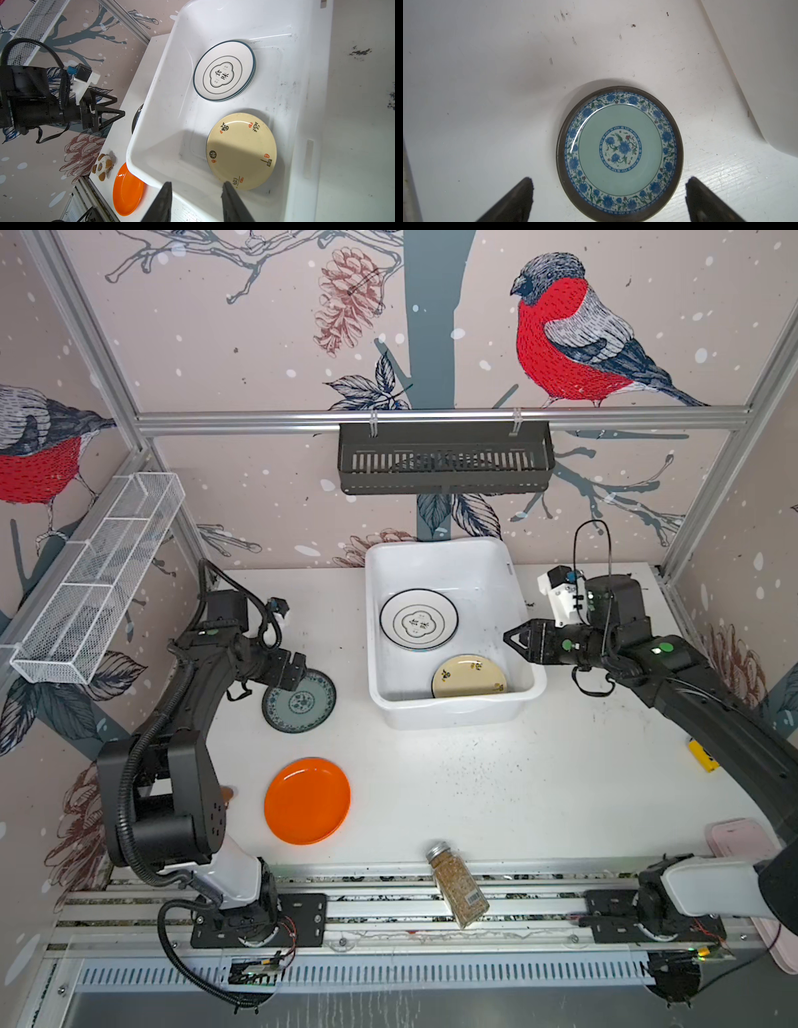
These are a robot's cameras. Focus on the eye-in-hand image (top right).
Input: How far forward is the teal plate at (620, 155), measured from the fingertips along where the gripper points? (in m)
Output: 0.090 meters.
Input: How far laterally do the gripper fingers have to travel to be aligned with the teal plate at (620, 155)? (in m)
Output: Roughly 0.017 meters to the right.
